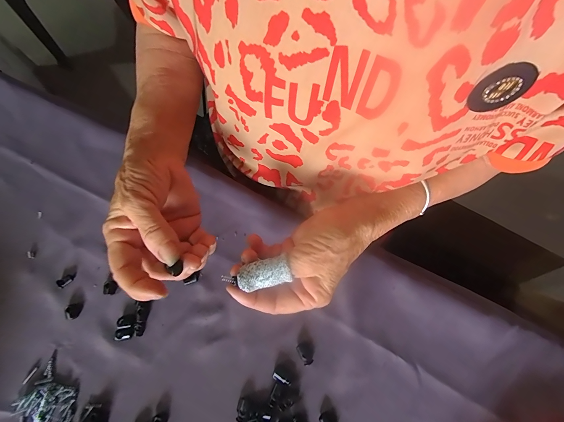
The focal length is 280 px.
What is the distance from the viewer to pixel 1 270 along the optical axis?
29.9 cm

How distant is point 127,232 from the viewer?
230mm

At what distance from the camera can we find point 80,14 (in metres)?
0.873

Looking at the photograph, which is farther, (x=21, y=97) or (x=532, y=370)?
(x=21, y=97)

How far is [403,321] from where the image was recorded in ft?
0.981

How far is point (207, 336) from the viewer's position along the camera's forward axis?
11.51 inches

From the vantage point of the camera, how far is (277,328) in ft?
0.973

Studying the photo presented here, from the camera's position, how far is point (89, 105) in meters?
1.106

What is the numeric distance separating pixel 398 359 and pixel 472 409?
0.085 meters

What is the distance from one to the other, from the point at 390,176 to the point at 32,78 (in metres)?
1.125

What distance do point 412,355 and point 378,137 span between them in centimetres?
22.8

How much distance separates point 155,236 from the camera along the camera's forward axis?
213 mm

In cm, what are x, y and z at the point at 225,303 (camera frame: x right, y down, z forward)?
(-6.1, 9.9, 30.0)

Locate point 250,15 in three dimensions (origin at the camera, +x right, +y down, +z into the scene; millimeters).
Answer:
(-20, -122, 176)

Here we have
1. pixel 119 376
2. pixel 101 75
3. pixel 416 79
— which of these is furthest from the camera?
pixel 101 75

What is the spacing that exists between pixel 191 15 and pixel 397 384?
378mm

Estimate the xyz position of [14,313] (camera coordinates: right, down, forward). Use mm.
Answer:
(-274, 106, 289)

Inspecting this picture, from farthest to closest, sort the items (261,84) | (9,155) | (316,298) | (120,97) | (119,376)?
(120,97)
(9,155)
(119,376)
(316,298)
(261,84)

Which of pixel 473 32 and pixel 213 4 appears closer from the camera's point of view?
pixel 473 32

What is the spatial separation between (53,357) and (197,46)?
326 millimetres

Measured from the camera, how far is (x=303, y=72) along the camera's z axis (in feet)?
0.637

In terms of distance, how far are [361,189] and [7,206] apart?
387 millimetres

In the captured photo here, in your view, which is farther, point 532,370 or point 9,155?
point 9,155
